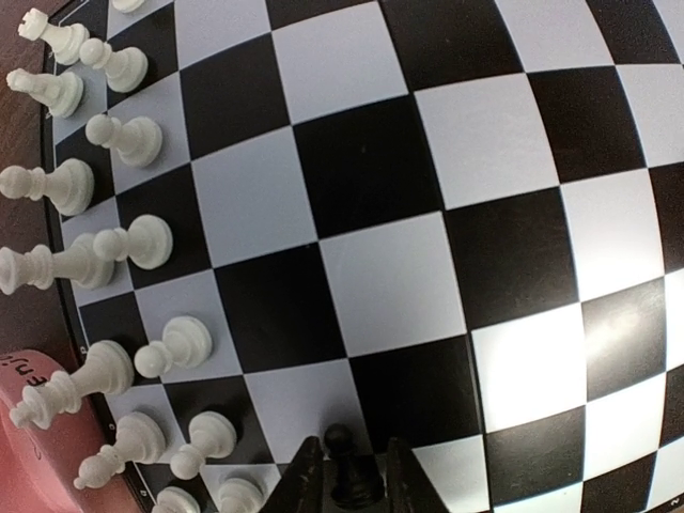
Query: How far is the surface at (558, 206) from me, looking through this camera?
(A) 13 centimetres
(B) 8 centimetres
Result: B
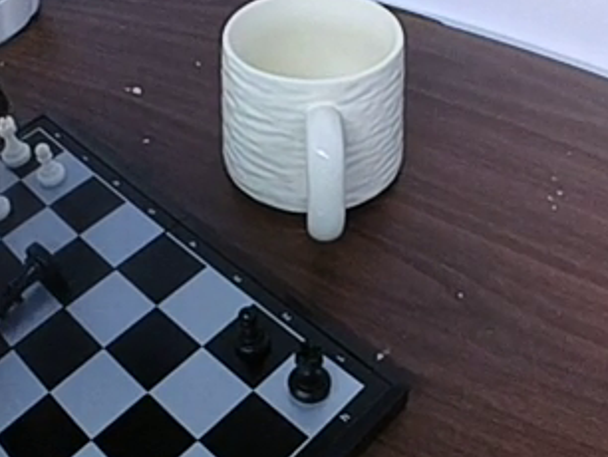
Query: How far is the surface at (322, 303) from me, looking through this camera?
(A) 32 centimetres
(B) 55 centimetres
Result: A
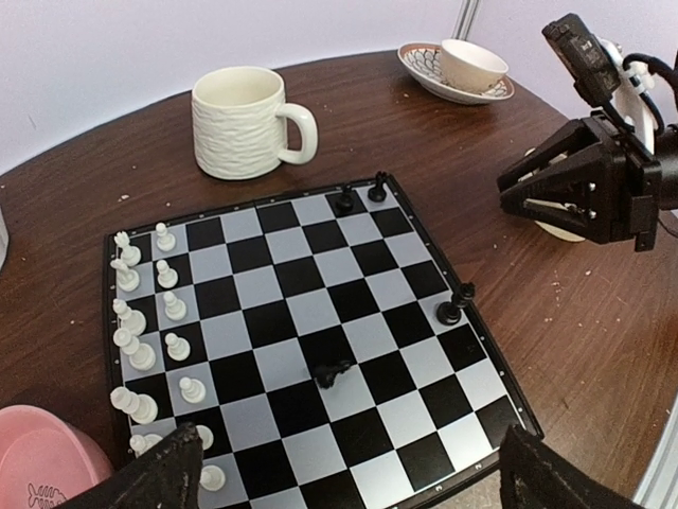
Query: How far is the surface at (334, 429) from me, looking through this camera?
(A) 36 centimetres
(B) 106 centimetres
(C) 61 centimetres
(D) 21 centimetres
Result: D
